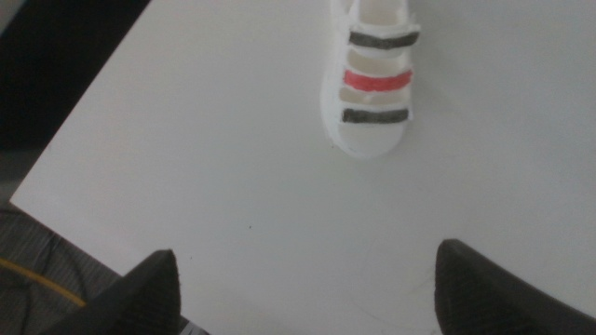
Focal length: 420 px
Camera-to-spot at (354,227) range (centimetres)?
Answer: Approximately 30.0 cm.
From this vantage point, how far off is the spot at (524,221) (centimetres)?
Answer: Approximately 30.5 cm.
What's the additional depth of the spot at (286,63) compared with the spot at (384,33) (centimetres)?
Answer: Approximately 6.4 cm.
Based on this photo, what's the distance between the spot at (524,221) and the spot at (286,63) (centimetres)?
Answer: Approximately 20.4 cm.
